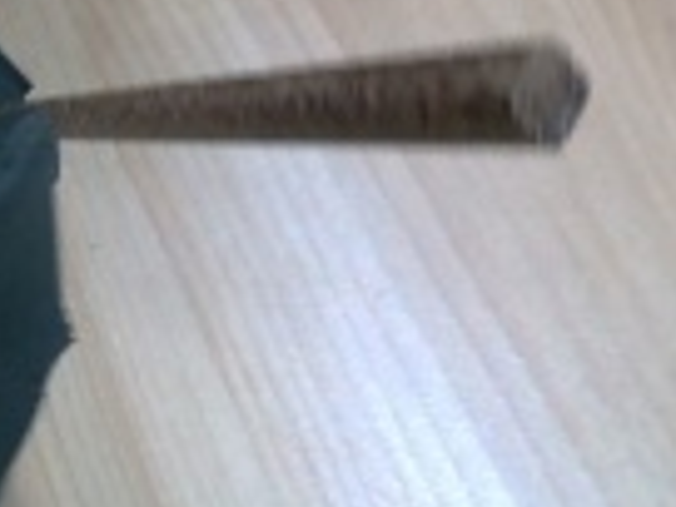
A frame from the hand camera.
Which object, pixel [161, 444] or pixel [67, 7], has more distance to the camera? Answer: Pixel [67, 7].
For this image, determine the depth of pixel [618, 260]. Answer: 306 mm.
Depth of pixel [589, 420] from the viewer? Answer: 286 mm.
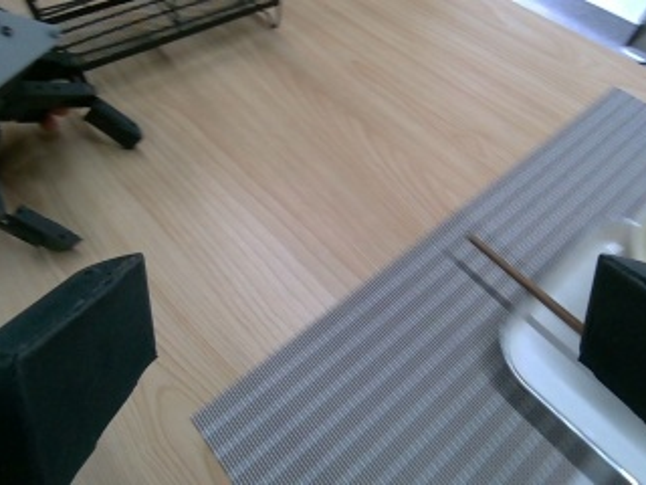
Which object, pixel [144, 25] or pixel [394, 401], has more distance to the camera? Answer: Pixel [144, 25].
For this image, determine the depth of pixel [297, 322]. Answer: 265 mm.
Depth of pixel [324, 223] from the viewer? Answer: 304 mm.
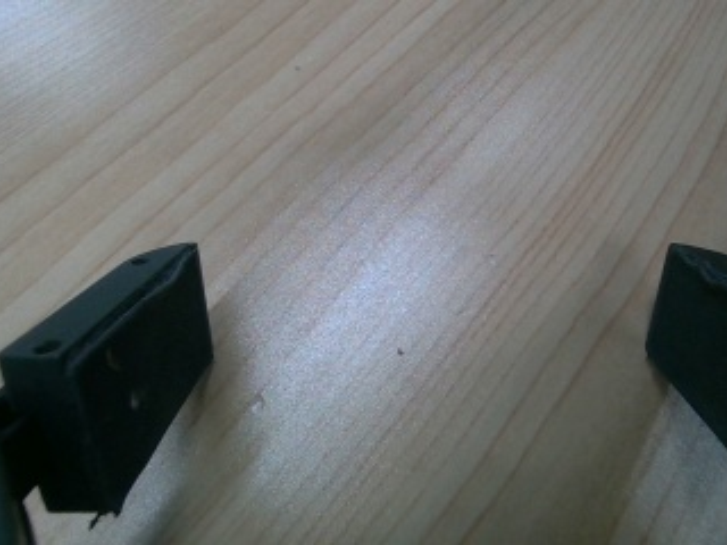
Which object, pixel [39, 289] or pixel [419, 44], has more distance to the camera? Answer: Pixel [419, 44].
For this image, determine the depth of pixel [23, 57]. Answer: 132 mm.
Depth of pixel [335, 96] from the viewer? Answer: 123 mm.
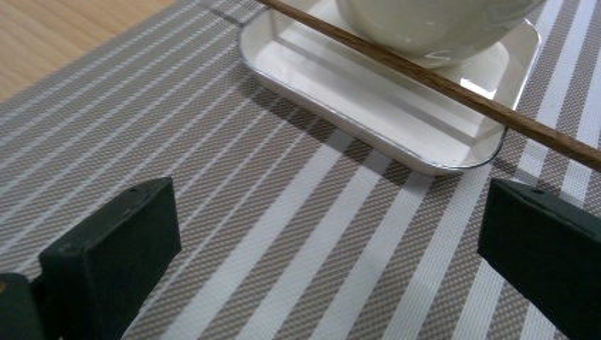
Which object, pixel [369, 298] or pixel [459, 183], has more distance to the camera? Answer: Pixel [459, 183].
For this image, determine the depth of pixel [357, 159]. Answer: 159 mm.
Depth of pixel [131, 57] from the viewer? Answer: 186 mm.
